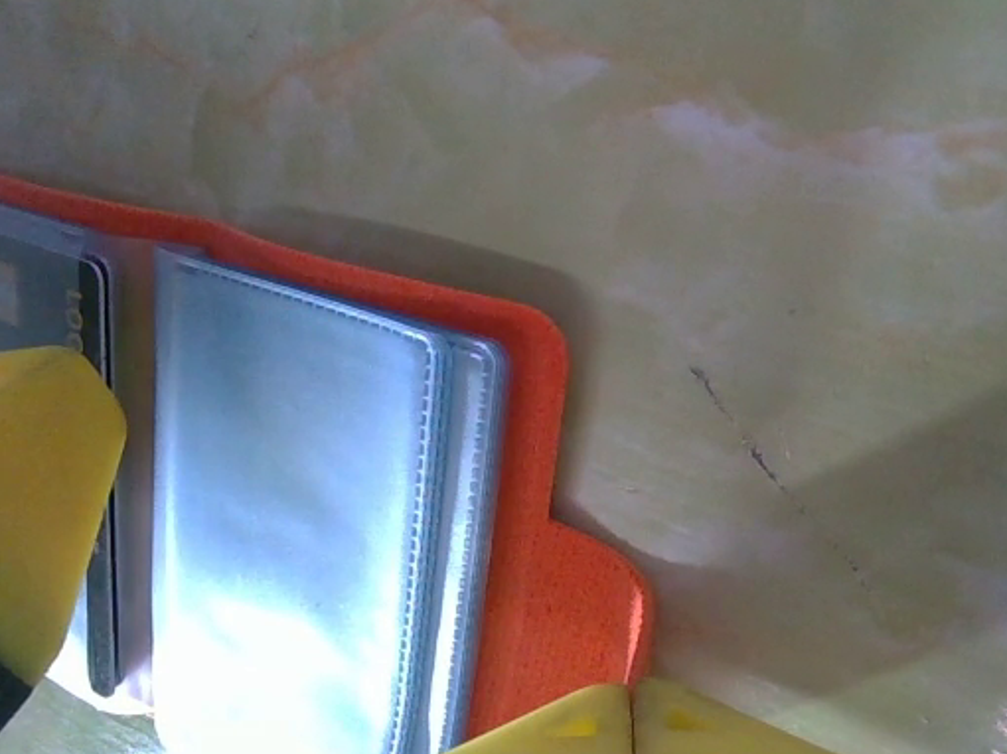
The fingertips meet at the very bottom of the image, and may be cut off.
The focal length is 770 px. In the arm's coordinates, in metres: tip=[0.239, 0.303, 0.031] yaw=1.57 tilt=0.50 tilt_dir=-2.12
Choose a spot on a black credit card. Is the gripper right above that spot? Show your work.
Black credit card: pixel (44, 291)
Where the gripper would land: (688, 652)
Error right in the picture ≈ -0.106 m
Error up in the picture ≈ 0.054 m
Picture right, in the arm's axes = (cos(yaw), sin(yaw)) = (cos(1.57), sin(1.57)) = (0.001, 1.000)
Picture up, in the arm's axes = (-sin(yaw), cos(yaw)) = (-1.000, 0.001)
Move = error right × picture right + error up × picture up = -0.106 × (0.001, 1.000) + 0.054 × (-1.000, 0.001) = (-0.054, -0.106) m
New position = tip + move = (0.239, 0.303) + (-0.054, -0.106) = (0.185, 0.197) m
Distance to move = √((-0.054)² + (-0.106)²) = 0.119 m
Lined up (within 0.02 m)? 0.119 ≥ 0.02, so no
